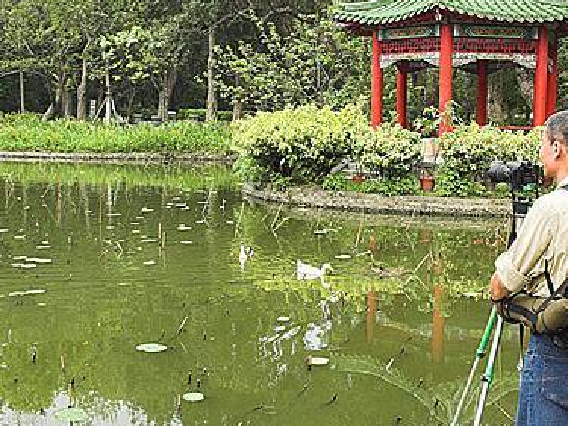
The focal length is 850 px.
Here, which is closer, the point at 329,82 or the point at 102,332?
the point at 102,332

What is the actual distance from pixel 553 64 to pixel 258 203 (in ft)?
20.1

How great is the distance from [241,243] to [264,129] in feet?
15.0

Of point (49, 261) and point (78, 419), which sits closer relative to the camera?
point (78, 419)

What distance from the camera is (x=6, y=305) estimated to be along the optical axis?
22.1 feet

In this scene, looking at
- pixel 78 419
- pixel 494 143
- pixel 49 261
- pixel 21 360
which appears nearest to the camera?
pixel 78 419

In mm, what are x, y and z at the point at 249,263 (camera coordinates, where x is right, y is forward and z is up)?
(-342, 8504, -495)

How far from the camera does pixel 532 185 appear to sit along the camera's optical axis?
3.07 metres

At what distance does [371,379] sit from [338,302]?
6.37 feet

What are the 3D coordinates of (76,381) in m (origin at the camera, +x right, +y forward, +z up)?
(-1.19, 5.04, -0.97)

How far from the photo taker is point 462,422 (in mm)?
4287

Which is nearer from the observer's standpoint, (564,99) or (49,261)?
(49,261)

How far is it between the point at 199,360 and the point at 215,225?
5848 millimetres

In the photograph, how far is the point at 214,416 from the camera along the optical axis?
174 inches

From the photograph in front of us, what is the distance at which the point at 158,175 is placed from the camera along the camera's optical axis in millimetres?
19466

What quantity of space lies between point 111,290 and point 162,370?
2.27 metres

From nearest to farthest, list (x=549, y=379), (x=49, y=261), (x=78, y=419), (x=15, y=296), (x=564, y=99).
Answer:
(x=549, y=379), (x=78, y=419), (x=15, y=296), (x=49, y=261), (x=564, y=99)

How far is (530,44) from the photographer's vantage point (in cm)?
1430

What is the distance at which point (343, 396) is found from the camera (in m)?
4.70

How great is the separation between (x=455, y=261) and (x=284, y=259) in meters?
1.76

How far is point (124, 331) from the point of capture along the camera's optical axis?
6059mm

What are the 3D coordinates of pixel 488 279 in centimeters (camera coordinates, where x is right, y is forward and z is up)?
(190, 781, -62)

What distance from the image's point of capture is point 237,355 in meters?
5.46
